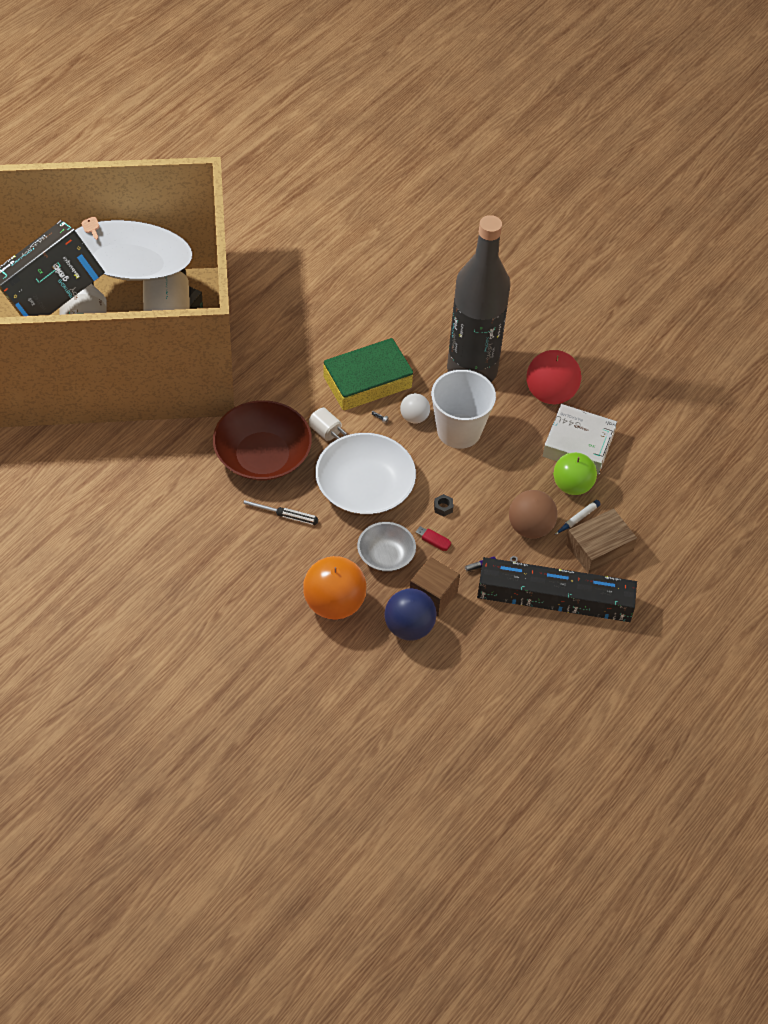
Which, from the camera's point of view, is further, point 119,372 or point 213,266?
point 213,266

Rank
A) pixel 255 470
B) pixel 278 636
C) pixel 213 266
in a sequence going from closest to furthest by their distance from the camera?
pixel 278 636, pixel 255 470, pixel 213 266

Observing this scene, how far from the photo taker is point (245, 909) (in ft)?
6.596

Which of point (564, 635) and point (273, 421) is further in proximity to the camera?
point (273, 421)

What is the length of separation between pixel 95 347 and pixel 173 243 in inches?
10.02

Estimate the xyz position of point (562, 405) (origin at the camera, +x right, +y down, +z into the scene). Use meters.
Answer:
(0.257, -0.153, 2.432)

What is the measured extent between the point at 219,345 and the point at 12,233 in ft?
1.372

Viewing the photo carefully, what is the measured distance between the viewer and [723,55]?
2.928 meters

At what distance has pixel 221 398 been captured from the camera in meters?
2.399

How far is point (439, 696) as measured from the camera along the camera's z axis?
7.169 feet

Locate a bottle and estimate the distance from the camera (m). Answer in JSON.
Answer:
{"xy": [480, 306], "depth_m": 2.337}

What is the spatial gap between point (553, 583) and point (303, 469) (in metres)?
0.398

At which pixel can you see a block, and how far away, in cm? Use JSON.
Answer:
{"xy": [601, 540], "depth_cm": 229.3}

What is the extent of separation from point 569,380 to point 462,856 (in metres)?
0.727

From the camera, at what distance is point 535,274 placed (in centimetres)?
261.6

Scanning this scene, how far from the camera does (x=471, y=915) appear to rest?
201.7 centimetres

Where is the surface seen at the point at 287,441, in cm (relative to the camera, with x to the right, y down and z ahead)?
(-13.7, -10.0, 240.5)

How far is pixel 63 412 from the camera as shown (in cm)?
239.2

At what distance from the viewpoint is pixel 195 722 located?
7.054 ft
